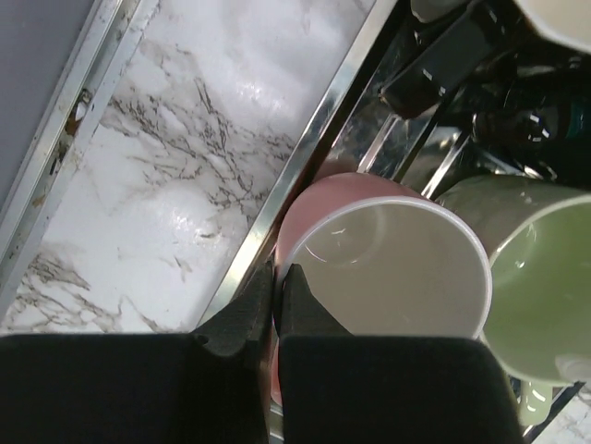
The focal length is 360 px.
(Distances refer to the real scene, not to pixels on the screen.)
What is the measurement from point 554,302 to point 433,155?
0.353 ft

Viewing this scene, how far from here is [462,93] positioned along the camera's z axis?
0.210m

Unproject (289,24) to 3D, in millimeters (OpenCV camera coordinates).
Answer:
(-5, -113, 202)

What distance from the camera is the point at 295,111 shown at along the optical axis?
0.704 ft

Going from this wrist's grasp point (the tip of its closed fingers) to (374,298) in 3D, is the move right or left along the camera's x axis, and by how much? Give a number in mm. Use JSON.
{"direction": "right", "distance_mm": 46}

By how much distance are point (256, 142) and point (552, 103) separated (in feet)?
0.489

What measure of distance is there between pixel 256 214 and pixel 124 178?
8.5 cm

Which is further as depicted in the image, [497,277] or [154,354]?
[497,277]

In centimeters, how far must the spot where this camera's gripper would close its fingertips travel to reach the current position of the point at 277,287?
2.4

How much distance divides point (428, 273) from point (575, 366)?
0.267 feet

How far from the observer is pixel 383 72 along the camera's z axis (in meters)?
0.208

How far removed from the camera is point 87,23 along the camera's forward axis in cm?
21.3

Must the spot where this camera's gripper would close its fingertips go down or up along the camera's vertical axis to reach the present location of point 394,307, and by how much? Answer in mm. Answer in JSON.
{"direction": "down", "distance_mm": 21}

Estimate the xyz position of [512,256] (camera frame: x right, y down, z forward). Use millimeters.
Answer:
(140, 20, 235)

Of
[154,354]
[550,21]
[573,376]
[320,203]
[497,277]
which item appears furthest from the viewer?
[497,277]

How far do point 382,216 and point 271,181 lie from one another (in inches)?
2.81

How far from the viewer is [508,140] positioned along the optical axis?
0.163 m

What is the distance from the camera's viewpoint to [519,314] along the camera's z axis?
0.690 feet

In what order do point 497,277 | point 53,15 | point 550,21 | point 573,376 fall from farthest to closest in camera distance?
point 497,277 → point 53,15 → point 573,376 → point 550,21

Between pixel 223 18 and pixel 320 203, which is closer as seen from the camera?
pixel 320 203

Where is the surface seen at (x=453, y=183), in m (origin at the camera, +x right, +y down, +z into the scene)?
(0.097, -0.027, 0.226)

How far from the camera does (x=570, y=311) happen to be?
0.629 feet

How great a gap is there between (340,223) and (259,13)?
12.6cm

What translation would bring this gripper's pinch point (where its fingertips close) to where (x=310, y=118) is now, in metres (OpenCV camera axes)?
(0.014, -0.082, 0.065)

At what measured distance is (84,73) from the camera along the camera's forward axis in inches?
8.55

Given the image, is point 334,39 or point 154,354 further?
point 334,39

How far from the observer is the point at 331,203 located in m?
0.131
